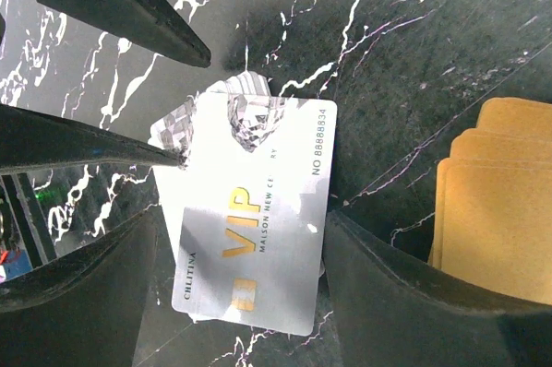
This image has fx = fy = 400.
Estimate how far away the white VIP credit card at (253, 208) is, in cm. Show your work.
True size ~ 8.5 cm
Edges: (241, 323), (266, 97)
Size in pixels = sqrt((266 - 241)**2 + (323 - 97)**2) = 227 px
Distance from the camera = focal length * true size / size in pixels = 400 * 8.5 / 227 = 15.0 cm
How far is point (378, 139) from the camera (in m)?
0.14
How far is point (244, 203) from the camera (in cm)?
15.0
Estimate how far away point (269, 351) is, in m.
0.18
